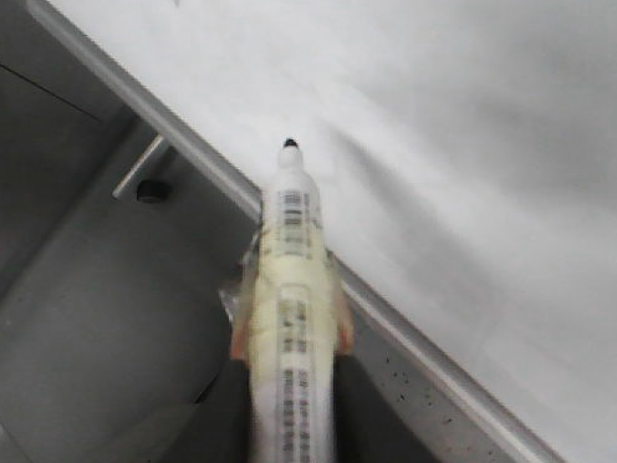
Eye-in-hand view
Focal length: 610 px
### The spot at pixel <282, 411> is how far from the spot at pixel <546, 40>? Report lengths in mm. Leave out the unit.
94

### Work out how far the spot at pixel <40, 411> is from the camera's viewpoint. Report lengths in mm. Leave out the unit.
1390

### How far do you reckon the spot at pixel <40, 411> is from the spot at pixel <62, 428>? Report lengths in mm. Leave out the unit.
77

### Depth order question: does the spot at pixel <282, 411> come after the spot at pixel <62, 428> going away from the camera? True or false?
false

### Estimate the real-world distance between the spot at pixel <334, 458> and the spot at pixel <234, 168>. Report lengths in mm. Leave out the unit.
213

